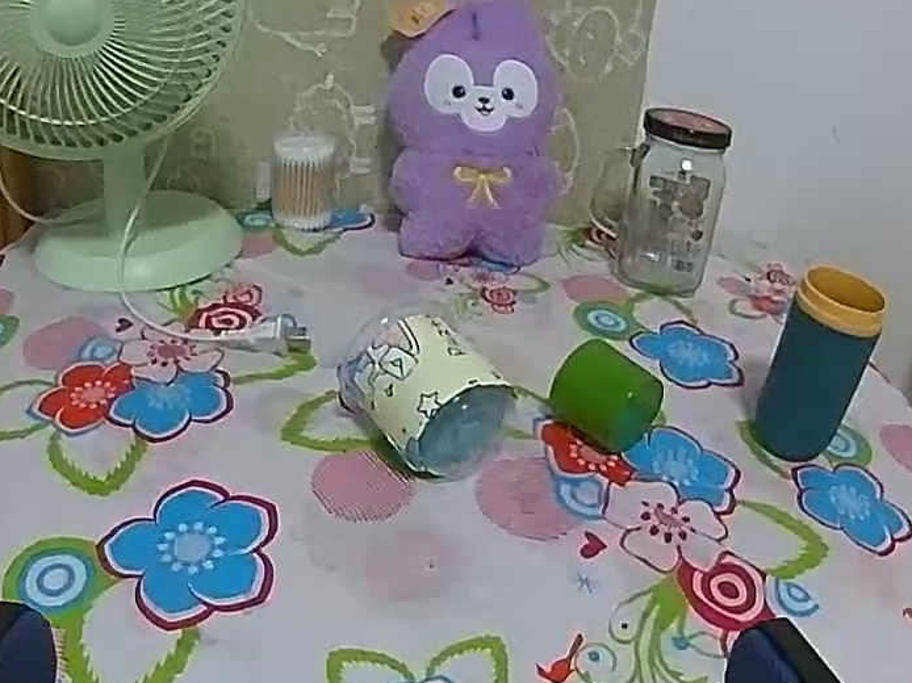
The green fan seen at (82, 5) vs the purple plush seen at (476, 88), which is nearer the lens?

the green fan

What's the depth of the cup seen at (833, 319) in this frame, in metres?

approximately 0.397 m

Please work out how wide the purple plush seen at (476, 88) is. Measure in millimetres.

approximately 125 mm

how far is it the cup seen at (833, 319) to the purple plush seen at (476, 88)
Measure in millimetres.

approximately 335 mm

